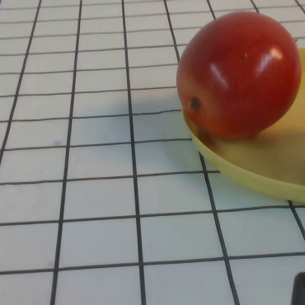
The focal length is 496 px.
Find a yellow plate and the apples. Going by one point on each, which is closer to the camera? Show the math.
Yellow plate: pixel (275, 161), depth ≈ 33.9 cm
Apples: pixel (239, 72), depth ≈ 30.7 cm
Comparison: 30.7 < 33.9
Closer to the camera: apples
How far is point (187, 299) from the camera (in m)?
0.260
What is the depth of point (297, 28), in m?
0.502
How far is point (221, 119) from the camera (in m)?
0.325
